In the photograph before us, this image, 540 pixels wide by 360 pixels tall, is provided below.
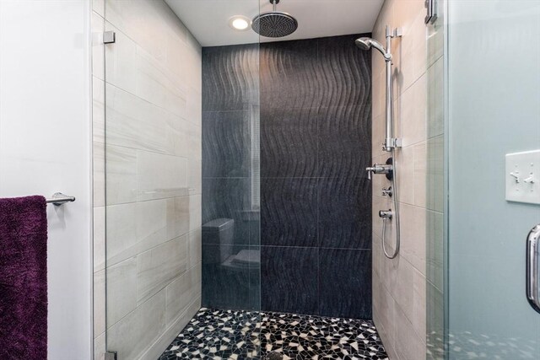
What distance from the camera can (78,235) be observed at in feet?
3.49

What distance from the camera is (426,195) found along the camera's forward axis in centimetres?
106

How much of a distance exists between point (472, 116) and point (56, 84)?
1.44 metres

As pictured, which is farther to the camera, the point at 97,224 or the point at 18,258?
the point at 97,224

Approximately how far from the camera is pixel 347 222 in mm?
2152

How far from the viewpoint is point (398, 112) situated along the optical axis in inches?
57.0

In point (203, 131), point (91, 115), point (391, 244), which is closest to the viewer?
point (91, 115)

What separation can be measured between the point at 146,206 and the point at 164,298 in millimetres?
508

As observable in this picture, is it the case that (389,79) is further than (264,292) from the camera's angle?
No

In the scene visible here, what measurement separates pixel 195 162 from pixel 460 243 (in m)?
1.18

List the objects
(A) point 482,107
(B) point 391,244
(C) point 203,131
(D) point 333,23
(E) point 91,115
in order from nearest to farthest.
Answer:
(A) point 482,107 → (E) point 91,115 → (C) point 203,131 → (B) point 391,244 → (D) point 333,23

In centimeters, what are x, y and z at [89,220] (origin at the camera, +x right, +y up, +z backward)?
(-78, -17, -111)

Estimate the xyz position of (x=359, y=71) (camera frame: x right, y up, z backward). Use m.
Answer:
(0.73, 0.90, -2.13)

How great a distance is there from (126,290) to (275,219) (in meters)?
1.24

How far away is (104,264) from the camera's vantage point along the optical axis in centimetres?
117

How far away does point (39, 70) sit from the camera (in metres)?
0.90

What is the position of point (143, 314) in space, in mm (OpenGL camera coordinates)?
(-645, -691, -1324)

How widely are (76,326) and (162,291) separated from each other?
15.4 inches

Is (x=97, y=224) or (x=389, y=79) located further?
(x=389, y=79)

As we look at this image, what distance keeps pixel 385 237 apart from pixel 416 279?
1.80 ft

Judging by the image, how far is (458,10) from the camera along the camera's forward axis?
84cm

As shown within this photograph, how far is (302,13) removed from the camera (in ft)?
6.14

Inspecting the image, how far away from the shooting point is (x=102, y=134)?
3.85ft
